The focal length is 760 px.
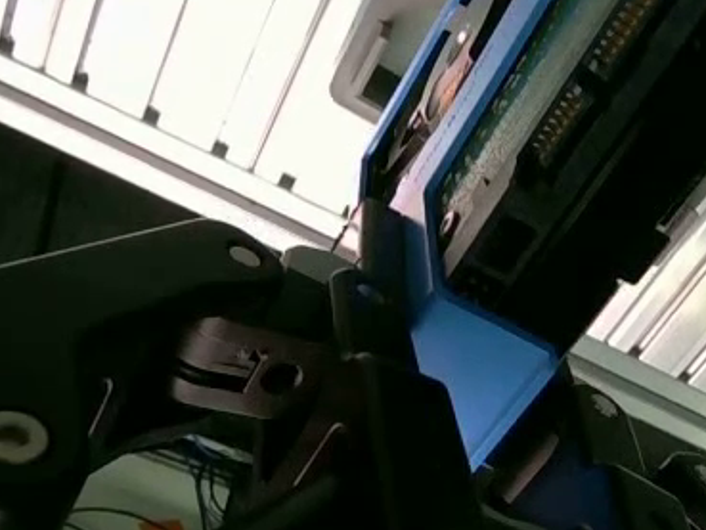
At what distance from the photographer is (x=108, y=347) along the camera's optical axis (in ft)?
0.292

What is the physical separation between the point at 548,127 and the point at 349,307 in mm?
41

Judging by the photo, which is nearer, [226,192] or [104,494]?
[226,192]

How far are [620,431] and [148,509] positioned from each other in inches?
57.20

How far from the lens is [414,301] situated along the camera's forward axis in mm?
126

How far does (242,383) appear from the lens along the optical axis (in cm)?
10.7

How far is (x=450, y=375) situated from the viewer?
4.91 inches

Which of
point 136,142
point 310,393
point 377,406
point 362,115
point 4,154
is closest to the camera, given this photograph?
point 377,406

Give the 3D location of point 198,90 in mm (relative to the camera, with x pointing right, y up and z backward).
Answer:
(-81, 91, -415)

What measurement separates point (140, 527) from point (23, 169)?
69.6 cm

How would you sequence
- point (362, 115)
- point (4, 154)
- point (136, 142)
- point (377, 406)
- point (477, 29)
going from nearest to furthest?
point (377, 406) < point (477, 29) < point (362, 115) < point (136, 142) < point (4, 154)

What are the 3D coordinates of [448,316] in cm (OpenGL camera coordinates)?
(1.5, -0.8, -12.0)

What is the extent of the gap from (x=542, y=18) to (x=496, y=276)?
52 millimetres

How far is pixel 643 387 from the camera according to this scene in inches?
18.63

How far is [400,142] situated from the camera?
22.4cm

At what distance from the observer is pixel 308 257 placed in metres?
0.126

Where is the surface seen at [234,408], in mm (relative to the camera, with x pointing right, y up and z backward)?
(-17, -20, -107)

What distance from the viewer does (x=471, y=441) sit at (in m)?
0.129

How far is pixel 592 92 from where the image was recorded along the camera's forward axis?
111 mm

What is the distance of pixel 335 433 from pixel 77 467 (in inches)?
1.27

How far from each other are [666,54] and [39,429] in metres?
0.090

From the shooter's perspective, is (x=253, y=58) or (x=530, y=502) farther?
(x=253, y=58)

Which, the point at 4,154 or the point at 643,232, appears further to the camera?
the point at 4,154
